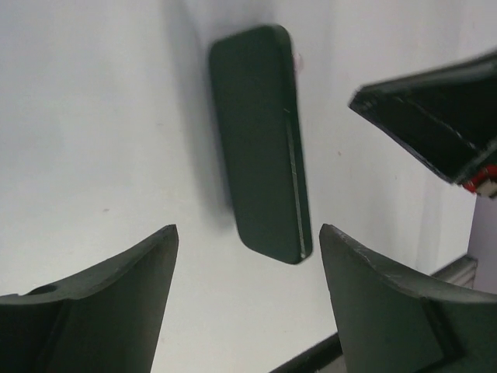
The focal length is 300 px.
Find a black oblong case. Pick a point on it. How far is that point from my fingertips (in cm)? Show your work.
Where the fingertips would meet: at (247, 225), depth ~ 14.9 cm
Black oblong case: at (251, 62), depth ~ 18.7 cm
Ahead = object depth - fingertip depth = 18.7 - 14.9 = 3.8 cm
Right of the fingertips ~ 0.2 cm
Down from the fingertips ~ -9.6 cm
Straight-line distance = sqrt(ahead**2 + right**2 + down**2) = sqrt(3.8**2 + 0.2**2 + (-9.6)**2) = 10.3 cm
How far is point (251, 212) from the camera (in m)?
0.235
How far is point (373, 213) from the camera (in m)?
0.425
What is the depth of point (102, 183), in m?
0.204
